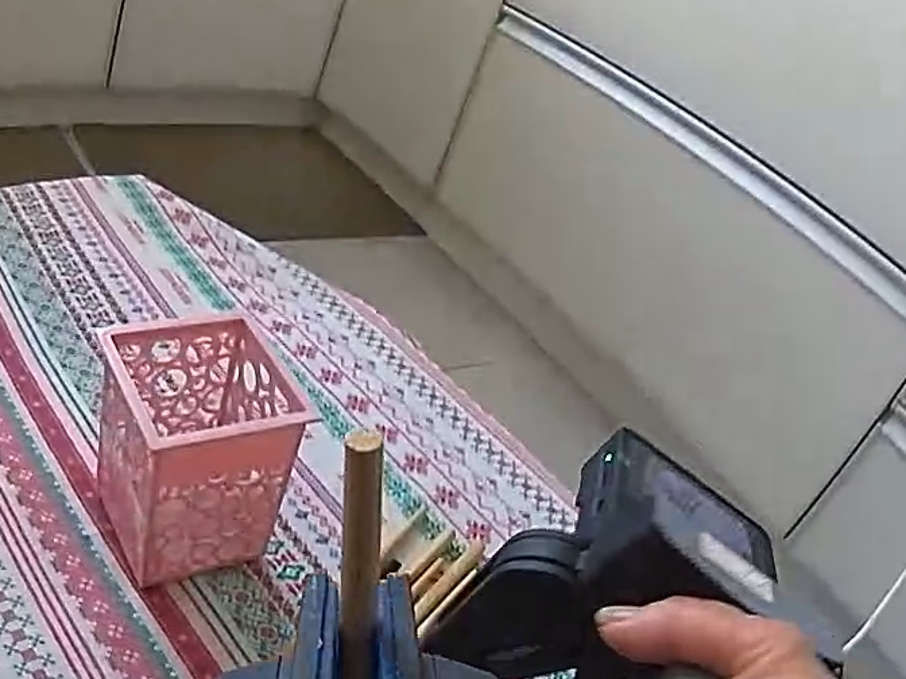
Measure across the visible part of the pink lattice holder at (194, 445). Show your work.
Real span ≈ 11.9 cm
Edge pixels: (203, 315), (203, 569)
Span in the image = 569 - 315 = 254 px
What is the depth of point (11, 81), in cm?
116.4
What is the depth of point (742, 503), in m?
0.899
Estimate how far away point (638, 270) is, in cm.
97.5
